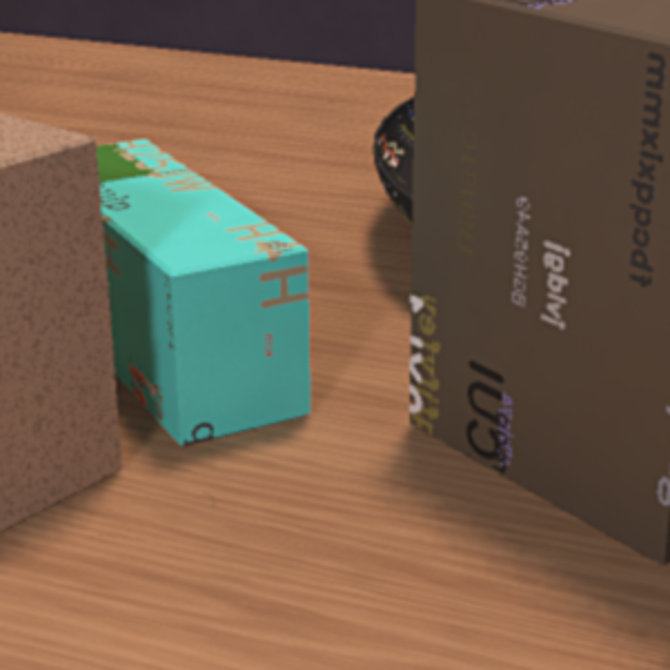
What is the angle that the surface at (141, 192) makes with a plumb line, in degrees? 90 deg.
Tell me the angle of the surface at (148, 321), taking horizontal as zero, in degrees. 90 deg.
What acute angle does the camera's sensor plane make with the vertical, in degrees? 24 deg.
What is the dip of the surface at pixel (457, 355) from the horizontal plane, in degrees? 90 deg.
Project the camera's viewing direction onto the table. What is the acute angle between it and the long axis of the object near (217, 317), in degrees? 28 deg.
